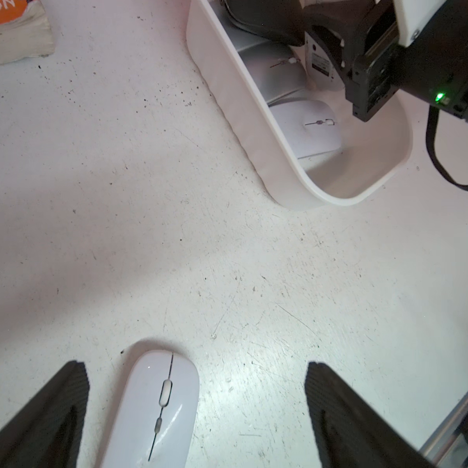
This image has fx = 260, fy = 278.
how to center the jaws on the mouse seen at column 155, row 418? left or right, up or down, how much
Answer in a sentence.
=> To face the mouse seen at column 155, row 418 head-on, the hand should translate 0.034 m to the left and 0.102 m down.
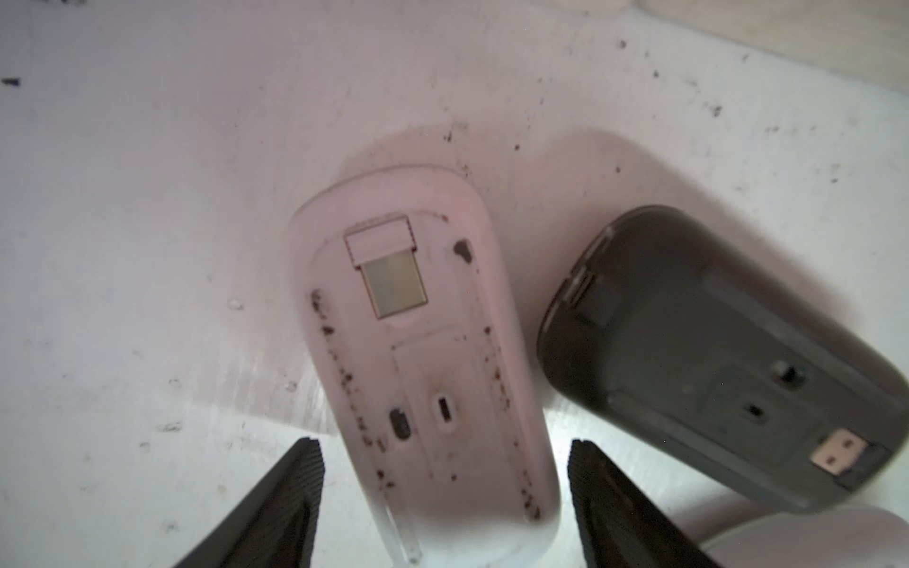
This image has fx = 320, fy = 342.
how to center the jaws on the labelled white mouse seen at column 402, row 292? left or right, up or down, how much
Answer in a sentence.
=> To face the labelled white mouse seen at column 402, row 292 head-on, the hand should translate 0.012 m to the left and 0.052 m up.
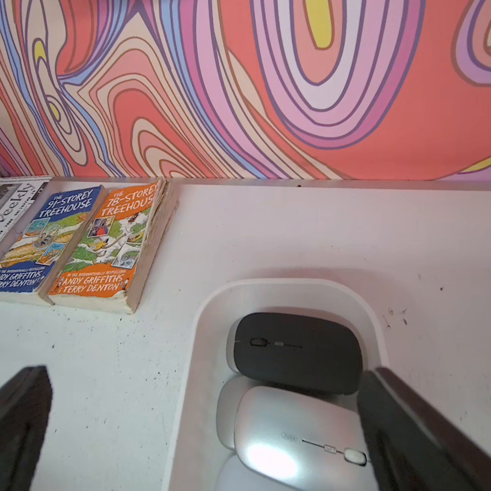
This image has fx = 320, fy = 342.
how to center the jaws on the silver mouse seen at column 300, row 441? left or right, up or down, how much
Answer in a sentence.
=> To face the silver mouse seen at column 300, row 441 head-on, the hand should translate 0.067 m to the right and 0.169 m down.
